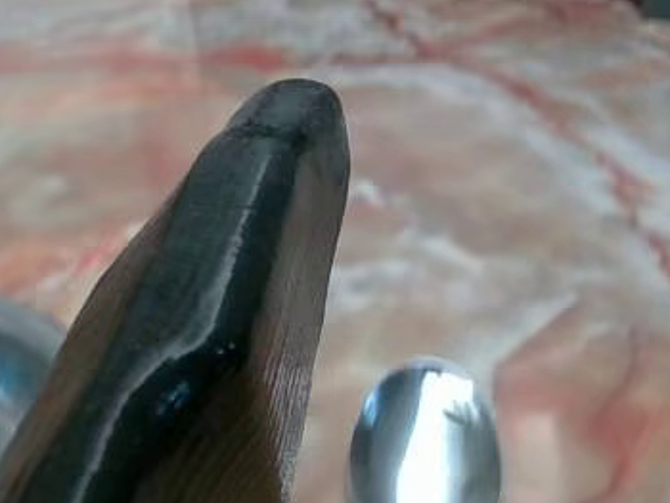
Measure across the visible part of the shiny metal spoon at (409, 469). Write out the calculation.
True size ~ 4.2 cm
Opposite edges: (349, 469), (500, 469)
Apparent size = 500 - 349 = 151 px
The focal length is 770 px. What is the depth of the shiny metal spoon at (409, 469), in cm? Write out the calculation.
Depth = focal length * true size / apparent size = 770 * 4.2 / 151 = 21.4 cm
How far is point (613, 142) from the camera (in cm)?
43.0
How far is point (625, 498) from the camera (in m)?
0.214
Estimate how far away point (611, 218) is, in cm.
35.7
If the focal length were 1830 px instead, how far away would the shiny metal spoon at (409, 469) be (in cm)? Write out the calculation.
Depth = focal length * true size / apparent size = 1830 * 4.2 / 151 = 50.9 cm
